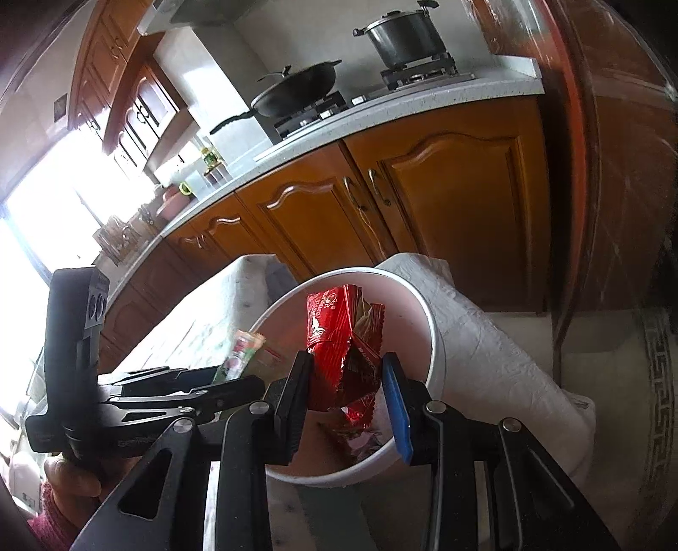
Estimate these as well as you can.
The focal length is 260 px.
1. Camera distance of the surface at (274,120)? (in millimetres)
912 mm
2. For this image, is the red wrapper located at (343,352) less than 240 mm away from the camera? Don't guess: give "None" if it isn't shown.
yes
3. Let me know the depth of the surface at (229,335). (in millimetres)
325 mm
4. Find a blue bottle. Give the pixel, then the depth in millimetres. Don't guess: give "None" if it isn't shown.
None
